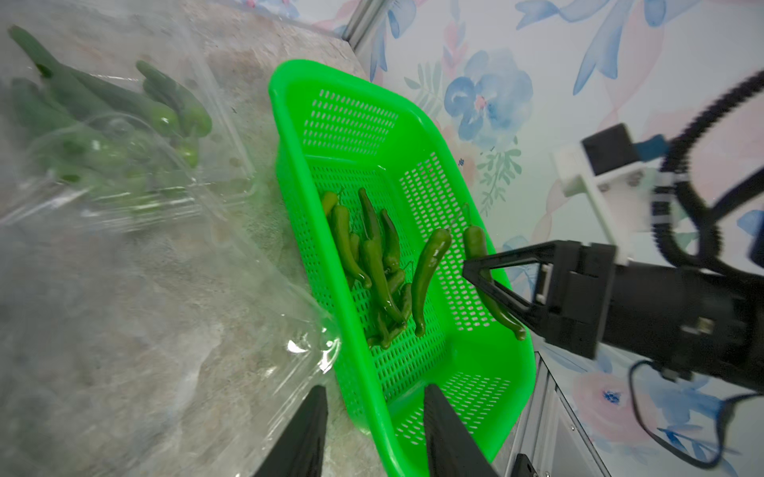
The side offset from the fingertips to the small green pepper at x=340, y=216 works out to 0.040 m to the left.
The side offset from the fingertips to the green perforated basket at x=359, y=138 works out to 0.023 m to the left.
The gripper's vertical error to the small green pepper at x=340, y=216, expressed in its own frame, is 0.024 m down.
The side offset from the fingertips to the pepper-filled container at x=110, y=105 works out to 0.193 m to the left.
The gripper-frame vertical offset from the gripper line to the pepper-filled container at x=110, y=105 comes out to 0.085 m up.
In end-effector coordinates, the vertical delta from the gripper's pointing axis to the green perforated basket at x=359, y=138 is 0.042 m up.
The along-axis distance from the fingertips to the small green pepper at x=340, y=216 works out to 0.221 m.
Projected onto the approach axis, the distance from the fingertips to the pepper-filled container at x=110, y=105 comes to 0.153 m.
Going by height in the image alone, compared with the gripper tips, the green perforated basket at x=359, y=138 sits higher.
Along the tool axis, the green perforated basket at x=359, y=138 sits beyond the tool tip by 0.329 m.
